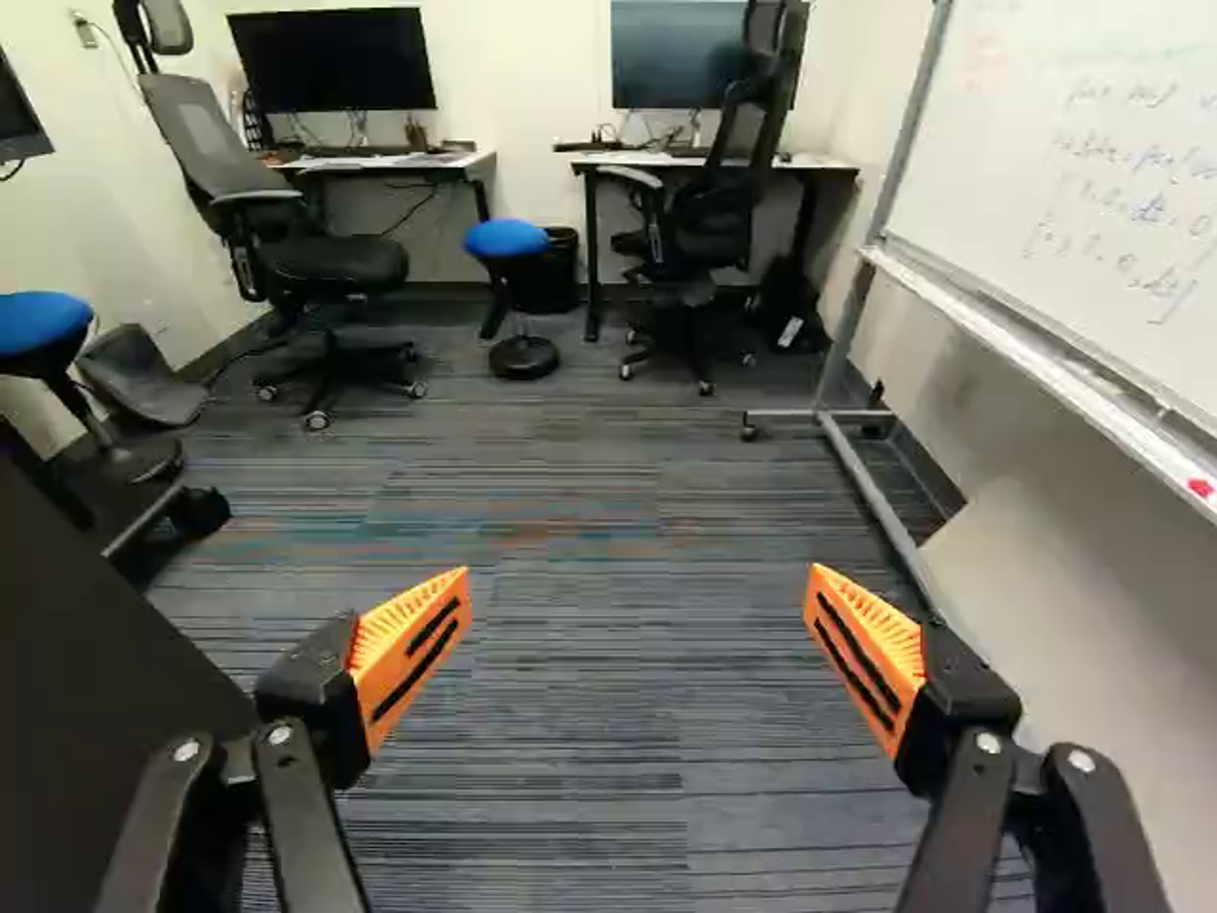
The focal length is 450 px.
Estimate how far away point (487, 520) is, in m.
1.39
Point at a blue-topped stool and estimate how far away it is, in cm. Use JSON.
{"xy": [508, 238], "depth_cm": 169.9}
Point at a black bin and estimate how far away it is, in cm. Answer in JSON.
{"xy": [554, 271], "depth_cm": 246.4}
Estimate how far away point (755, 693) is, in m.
1.00
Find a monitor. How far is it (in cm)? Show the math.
Location: (333, 61)
Opposite edges: (243, 62), (427, 58)
Size in pixels = √((427 − 243)² + (62 − 58)²) = 184 px
Physical size ≈ 79.8 cm
Distance = focal length × physical size / size in pixels = 450 × 79.8 / 184 = 195.2 cm
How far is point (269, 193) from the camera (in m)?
1.26
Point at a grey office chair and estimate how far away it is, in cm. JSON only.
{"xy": [215, 143], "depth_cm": 143.0}
